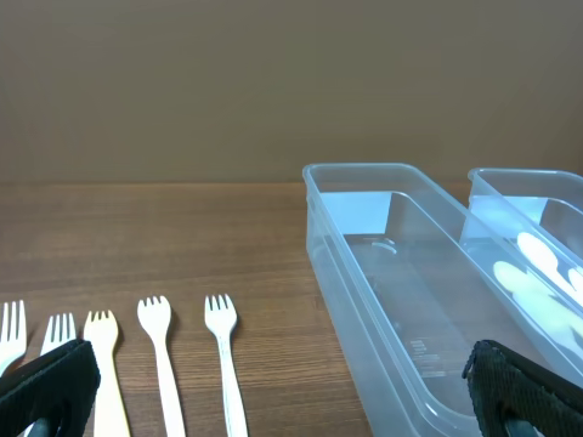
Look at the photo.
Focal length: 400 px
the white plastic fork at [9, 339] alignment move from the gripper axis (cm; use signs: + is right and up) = -23.2, -16.1
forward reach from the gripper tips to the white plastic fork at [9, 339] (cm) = 17.8
